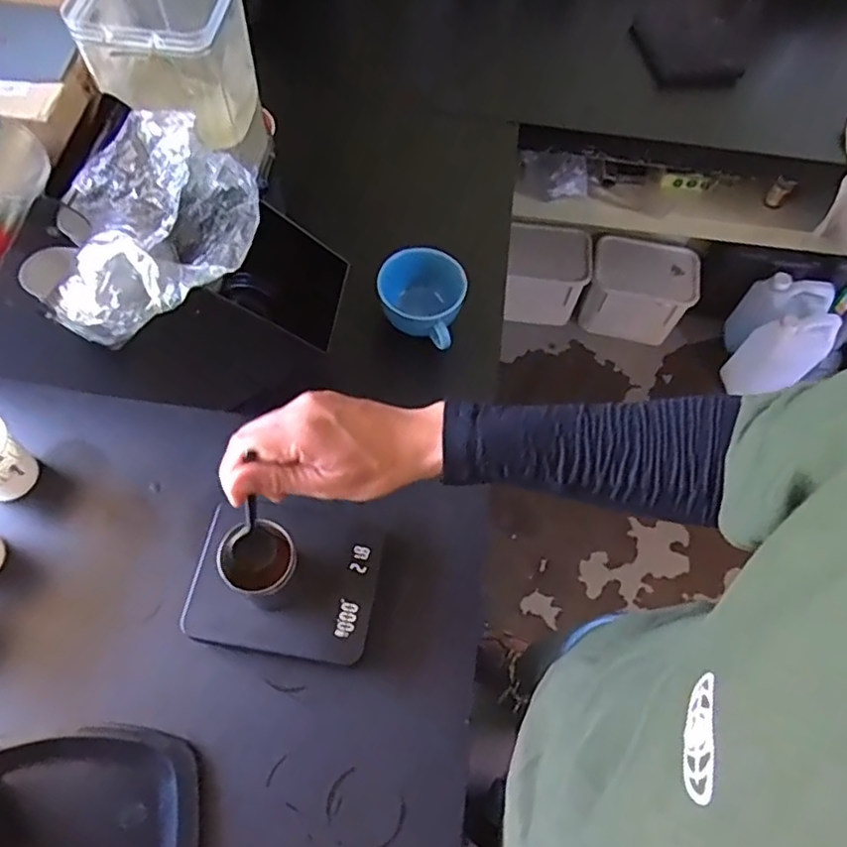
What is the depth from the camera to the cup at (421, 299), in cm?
69.1
